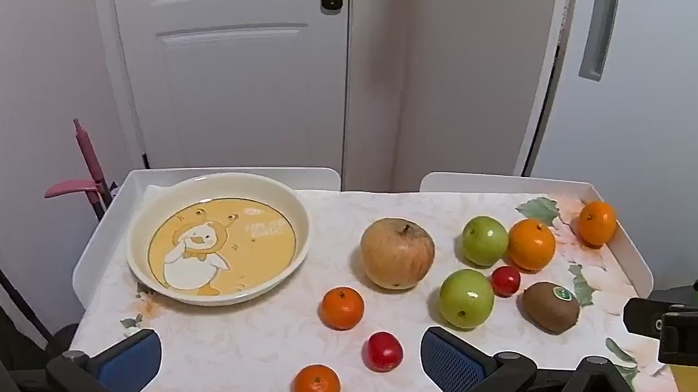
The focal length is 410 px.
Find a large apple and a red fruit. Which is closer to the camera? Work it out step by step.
Large apple: pixel (397, 252), depth ~ 35.5 cm
Red fruit: pixel (383, 350), depth ~ 31.9 cm
Compare the depths: 31.9 < 35.5
Closer to the camera: red fruit
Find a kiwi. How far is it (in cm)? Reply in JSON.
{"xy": [550, 305], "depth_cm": 33.1}
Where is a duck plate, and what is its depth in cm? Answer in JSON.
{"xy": [219, 239], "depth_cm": 44.6}
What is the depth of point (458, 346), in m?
0.12
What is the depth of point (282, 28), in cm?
114.3
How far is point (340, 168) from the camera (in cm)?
149.3
